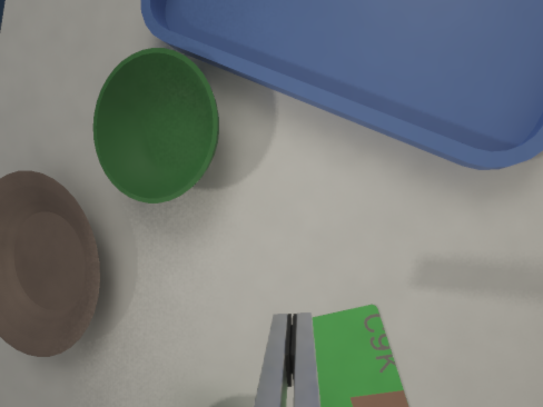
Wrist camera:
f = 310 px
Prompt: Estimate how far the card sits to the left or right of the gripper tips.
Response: 38 mm to the right

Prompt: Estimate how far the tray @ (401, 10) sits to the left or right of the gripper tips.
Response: 57 mm to the right

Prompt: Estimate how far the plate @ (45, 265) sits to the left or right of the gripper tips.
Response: 206 mm to the left

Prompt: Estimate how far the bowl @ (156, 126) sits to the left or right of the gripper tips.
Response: 96 mm to the left

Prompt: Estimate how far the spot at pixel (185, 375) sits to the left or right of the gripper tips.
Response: 81 mm to the left

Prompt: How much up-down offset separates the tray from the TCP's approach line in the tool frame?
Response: 140 mm up

